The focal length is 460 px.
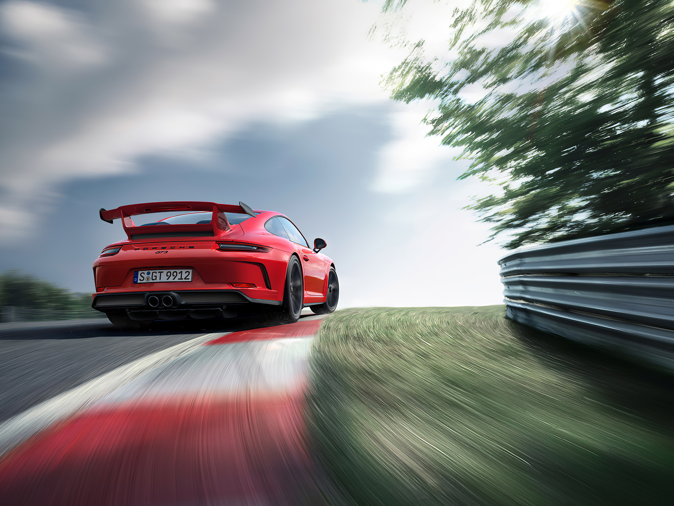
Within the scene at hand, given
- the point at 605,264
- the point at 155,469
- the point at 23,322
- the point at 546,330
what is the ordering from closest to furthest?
1. the point at 155,469
2. the point at 605,264
3. the point at 546,330
4. the point at 23,322

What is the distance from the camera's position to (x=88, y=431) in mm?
1889

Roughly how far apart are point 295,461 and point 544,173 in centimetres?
333

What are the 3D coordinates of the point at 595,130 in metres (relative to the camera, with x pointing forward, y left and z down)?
(3.34, -1.94, -0.91)

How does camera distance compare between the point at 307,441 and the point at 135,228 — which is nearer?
the point at 307,441

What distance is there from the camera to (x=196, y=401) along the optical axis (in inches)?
88.6

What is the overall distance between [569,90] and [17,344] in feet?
16.6

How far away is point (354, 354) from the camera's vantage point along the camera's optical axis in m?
3.34

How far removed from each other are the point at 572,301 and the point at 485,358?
0.98 meters

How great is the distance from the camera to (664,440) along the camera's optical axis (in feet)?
5.13

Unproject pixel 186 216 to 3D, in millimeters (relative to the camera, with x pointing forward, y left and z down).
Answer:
(5674, 1788, -434)

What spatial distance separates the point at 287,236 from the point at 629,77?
14.4 feet

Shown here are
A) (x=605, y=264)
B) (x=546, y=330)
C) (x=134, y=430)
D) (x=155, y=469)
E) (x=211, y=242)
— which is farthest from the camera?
(x=211, y=242)

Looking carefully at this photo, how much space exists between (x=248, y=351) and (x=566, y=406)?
227 cm

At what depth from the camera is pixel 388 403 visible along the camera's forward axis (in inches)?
82.8

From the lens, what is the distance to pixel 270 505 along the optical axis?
1.27 metres

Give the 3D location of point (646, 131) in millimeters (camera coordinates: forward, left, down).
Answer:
(2997, -2103, -819)

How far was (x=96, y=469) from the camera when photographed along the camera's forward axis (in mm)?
1532

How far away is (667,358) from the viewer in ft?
7.64

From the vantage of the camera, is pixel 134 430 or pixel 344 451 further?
pixel 134 430

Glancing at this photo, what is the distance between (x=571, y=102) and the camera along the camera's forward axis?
11.5ft

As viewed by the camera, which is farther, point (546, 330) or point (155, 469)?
point (546, 330)

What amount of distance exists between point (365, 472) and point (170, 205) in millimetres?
4318
